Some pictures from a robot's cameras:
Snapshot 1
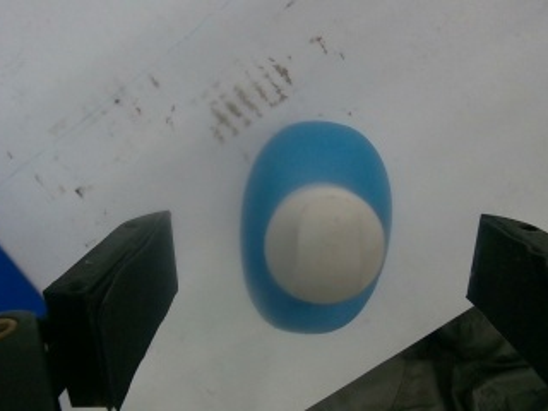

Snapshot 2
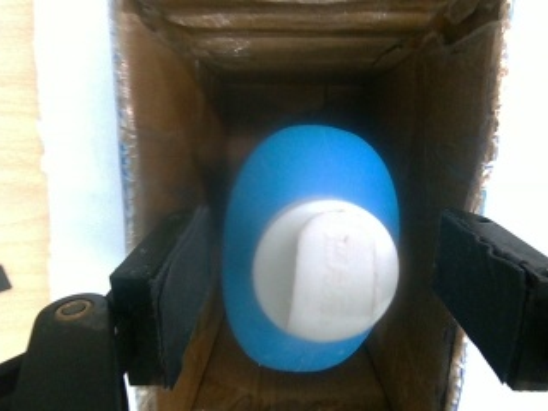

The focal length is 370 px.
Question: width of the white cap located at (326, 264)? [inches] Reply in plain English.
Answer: About 1.2 in, judging by the image.

